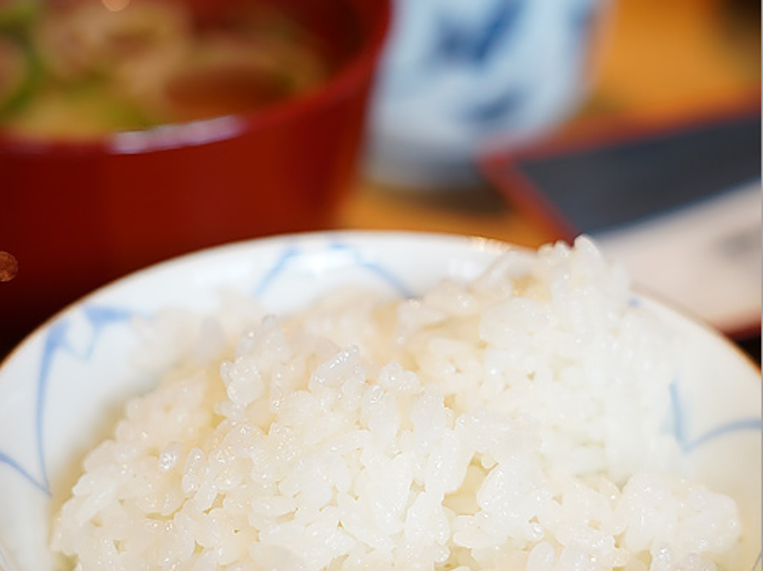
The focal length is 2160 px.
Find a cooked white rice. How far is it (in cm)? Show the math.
Pixel: (401, 504)
Edges: (53, 539), (731, 499)
Span in the image = √((731 − 53)² + (539 − 499)²) = 679 px
True span ≈ 9.6 cm
Depth = focal length × true span ÷ span in the image = 2160 × 9.6 ÷ 679 = 30.5 cm
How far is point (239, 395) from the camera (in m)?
0.313
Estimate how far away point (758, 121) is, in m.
0.423
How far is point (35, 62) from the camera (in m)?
0.415
